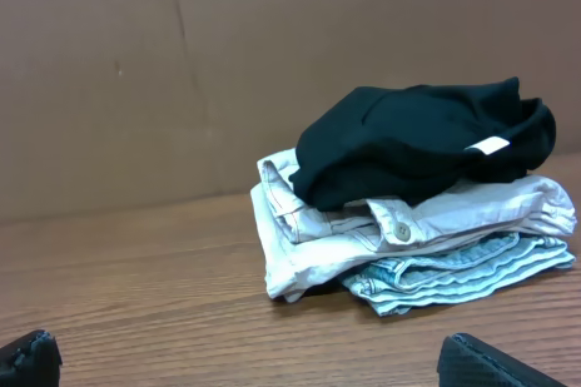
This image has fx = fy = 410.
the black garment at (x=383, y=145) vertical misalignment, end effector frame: 2.2 cm down
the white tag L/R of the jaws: right
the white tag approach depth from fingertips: 24.8 cm
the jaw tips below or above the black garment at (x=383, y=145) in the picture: below
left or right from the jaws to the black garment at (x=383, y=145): right
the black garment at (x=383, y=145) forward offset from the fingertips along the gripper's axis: 24.9 cm
